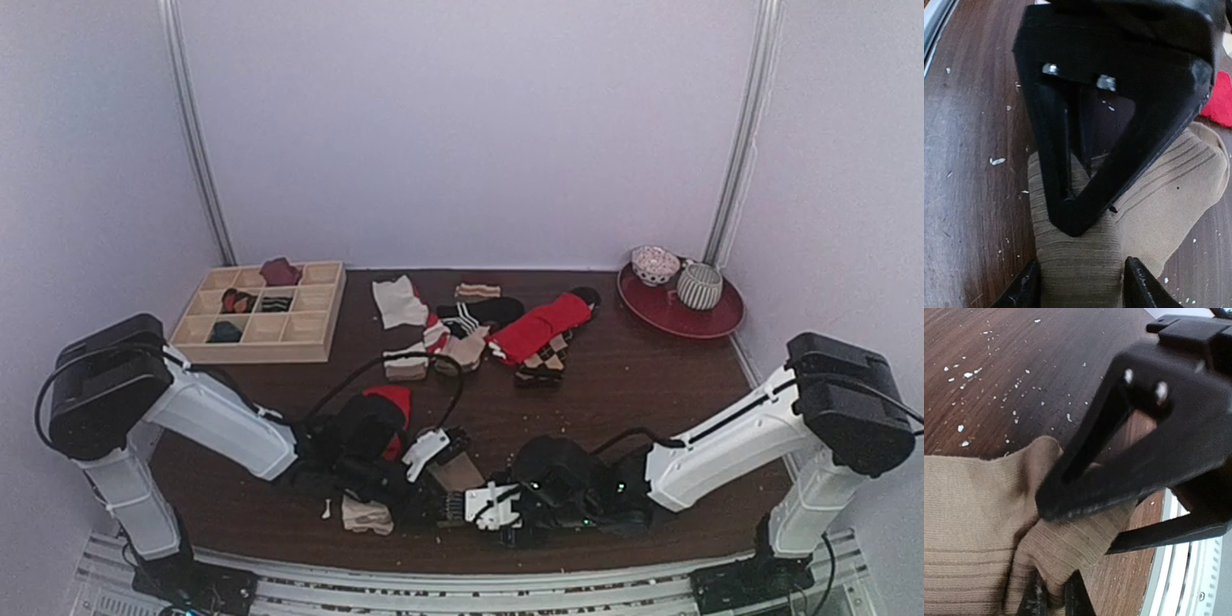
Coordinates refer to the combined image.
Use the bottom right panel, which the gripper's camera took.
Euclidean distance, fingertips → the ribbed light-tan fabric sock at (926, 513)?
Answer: 0.068 m
